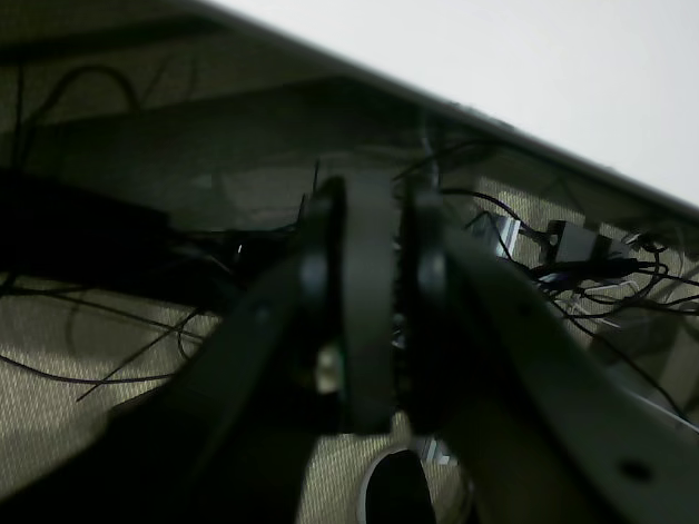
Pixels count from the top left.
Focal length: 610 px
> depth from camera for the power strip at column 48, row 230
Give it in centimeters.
72.7 cm
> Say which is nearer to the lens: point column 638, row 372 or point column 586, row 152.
point column 586, row 152
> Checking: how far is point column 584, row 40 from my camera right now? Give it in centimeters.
12.2 cm
